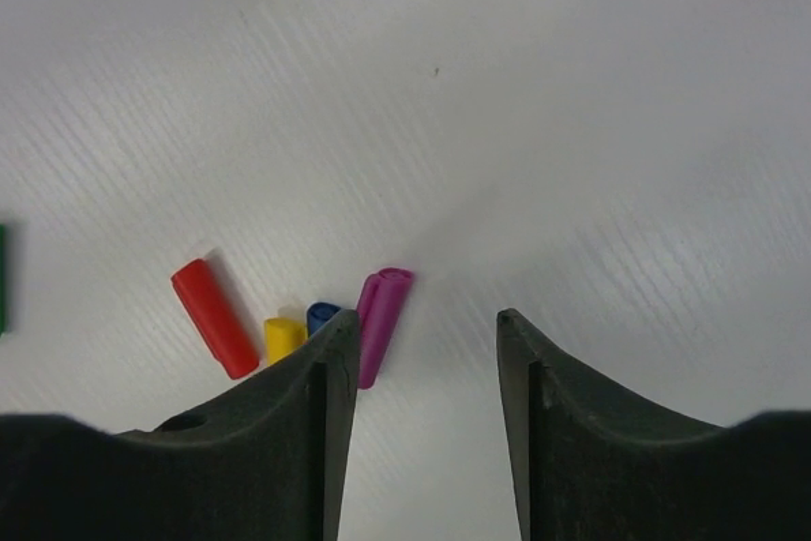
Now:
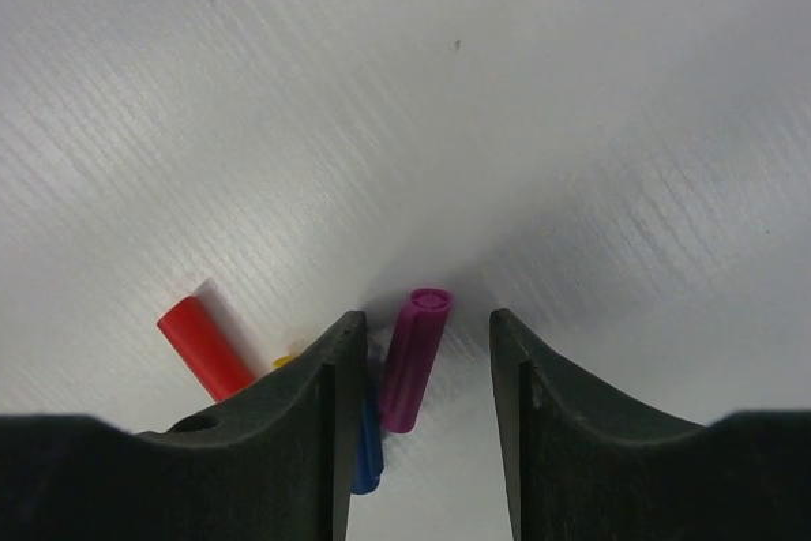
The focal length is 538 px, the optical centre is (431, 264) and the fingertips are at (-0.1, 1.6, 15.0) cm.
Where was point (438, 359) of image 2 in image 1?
[403, 330]
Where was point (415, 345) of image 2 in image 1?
[378, 311]
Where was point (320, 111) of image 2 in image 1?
[323, 116]
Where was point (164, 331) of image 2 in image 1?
[174, 286]
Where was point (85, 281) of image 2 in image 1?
[113, 240]
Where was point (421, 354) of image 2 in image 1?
[384, 320]
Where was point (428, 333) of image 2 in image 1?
[390, 301]
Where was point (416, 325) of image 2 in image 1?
[379, 293]
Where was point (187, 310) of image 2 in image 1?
[196, 270]
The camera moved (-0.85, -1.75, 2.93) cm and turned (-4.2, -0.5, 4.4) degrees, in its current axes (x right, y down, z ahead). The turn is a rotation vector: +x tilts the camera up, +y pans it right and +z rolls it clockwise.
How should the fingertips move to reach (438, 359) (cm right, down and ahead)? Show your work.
Match in image 1: (403, 330)
Lens distortion: small
With the camera's turn undone = (403, 330) rotated by (4.2, 0.5, -4.4) degrees = (411, 292)
Disparity in y = 292 - 359 = -67 px
Pixels from centre = 292 - 264 = 28 px
Depth = (focal length × move down - pixels from centre × move ahead) / disparity = (538 × (-1.75) - 28 × 2.93) / (-67) = (-941.5 - 82.04) / (-67) = -1023.54 / (-67) = 15.3 cm
Right of the camera = (x - centre x) × depth / focal length = (438 - 431) × 15.3 / 538 = 0.2 cm
Down from the camera = (y - centre y) × depth / focal length = (359 - 264) × 15.3 / 538 = 2.7 cm
Offset = (right, down, depth) - fingertips = (0.2, 2.7, 15.3) - (-0.1, 1.6, 15.0) = (0.3, 1.1, 0.3) cm
Between the fingers? yes
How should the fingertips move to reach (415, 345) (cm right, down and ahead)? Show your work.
Match in image 1: (378, 311)
Lens distortion: small
With the camera's turn undone = (378, 311) rotated by (4.2, 0.5, -4.4) degrees = (385, 275)
Disparity in y = 275 - 345 = -70 px
Pixels from centre = 275 - 264 = 11 px
Depth = (focal length × move down - pixels from centre × move ahead) / disparity = (538 × (-1.75) - 11 × 2.93) / (-70) = (-941.5 - 32.23) / (-70) = -973.73 / (-70) = 13.9 cm
Right of the camera = (x - centre x) × depth / focal length = (415 - 431) × 13.9 / 538 = -0.4 cm
Down from the camera = (y - centre y) × depth / focal length = (345 - 264) × 13.9 / 538 = 2.1 cm
Offset = (right, down, depth) - fingertips = (-0.4, 2.1, 13.9) - (-0.1, 1.6, 15.0) = (-0.3, 0.5, -1.1) cm
Between the fingers? yes
